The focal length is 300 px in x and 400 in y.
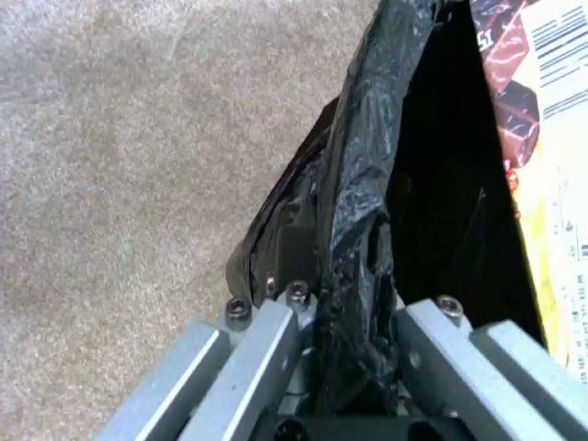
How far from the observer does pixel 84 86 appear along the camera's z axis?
0.931 ft

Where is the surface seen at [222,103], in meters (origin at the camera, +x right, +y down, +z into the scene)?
(-0.078, -0.099, 0.334)

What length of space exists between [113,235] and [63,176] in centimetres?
5.7

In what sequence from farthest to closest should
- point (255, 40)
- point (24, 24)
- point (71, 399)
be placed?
1. point (255, 40)
2. point (24, 24)
3. point (71, 399)

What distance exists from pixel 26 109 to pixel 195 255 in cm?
17.4

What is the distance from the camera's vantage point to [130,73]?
30.1 centimetres

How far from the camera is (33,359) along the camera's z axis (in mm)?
239

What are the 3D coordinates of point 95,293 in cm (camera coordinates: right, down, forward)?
(-17.3, 4.8, 26.2)

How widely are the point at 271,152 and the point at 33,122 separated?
22.1cm

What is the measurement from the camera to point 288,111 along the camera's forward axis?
1.193 ft

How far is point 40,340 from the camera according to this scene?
24.3cm

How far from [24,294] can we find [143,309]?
0.293ft

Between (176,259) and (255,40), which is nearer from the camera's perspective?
(176,259)

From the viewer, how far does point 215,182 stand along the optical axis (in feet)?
1.04

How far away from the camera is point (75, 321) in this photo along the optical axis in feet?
0.83

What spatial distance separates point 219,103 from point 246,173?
0.214 ft

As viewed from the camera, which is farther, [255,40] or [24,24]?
[255,40]

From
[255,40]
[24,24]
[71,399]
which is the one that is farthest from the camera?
[255,40]

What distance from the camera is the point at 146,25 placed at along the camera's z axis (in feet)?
1.03

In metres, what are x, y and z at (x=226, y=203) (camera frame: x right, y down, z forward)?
(-0.069, -0.014, 0.318)

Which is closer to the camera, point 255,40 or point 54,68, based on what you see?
point 54,68

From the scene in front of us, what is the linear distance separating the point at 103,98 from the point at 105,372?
7.52 inches

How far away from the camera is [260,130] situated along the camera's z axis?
34.6cm
